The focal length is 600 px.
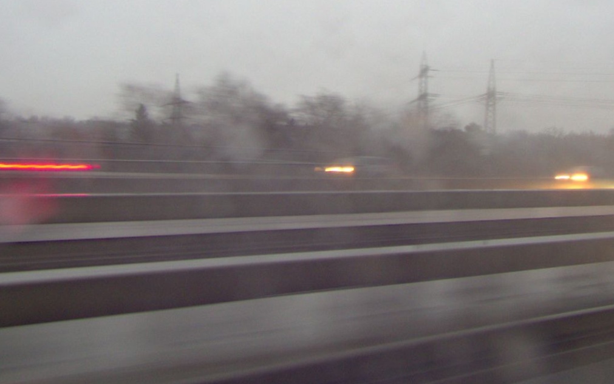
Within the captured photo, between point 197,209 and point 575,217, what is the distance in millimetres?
4390

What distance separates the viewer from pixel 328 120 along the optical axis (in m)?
39.9

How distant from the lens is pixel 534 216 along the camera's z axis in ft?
20.3

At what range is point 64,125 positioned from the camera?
5.56 metres

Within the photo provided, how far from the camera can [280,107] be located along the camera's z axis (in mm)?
42879

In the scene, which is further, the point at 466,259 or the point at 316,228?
the point at 316,228

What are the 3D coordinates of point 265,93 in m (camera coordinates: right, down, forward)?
(-3.01, -6.91, 43.31)

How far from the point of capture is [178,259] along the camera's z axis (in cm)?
413

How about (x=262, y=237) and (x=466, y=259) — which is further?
(x=262, y=237)

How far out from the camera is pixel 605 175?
5956mm

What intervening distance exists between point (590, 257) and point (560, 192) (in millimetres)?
2001

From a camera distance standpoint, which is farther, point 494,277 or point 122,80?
point 122,80

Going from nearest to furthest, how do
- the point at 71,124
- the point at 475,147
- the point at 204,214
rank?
1. the point at 204,214
2. the point at 71,124
3. the point at 475,147

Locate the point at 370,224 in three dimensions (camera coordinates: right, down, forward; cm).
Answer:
(50, 24, 475)

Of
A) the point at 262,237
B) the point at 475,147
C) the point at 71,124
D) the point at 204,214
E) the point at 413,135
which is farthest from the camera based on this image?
the point at 475,147

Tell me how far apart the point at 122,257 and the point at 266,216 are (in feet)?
3.21

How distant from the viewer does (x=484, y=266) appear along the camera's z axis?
323 cm

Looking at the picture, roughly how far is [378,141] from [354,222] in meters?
42.0

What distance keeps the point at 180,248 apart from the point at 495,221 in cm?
279

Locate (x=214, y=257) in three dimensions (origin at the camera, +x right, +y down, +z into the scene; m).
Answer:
(-0.61, 0.41, 3.96)

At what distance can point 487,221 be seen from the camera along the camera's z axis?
550cm

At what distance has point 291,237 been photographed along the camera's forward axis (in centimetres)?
468

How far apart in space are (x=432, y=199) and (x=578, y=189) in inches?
73.7
